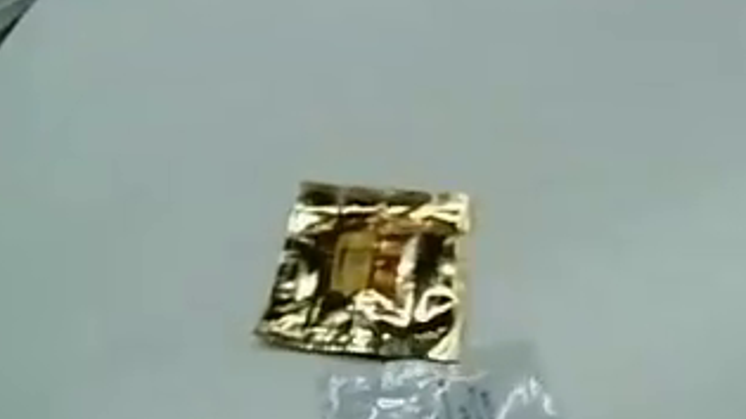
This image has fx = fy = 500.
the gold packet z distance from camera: 0.160 m
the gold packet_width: 0.061 m
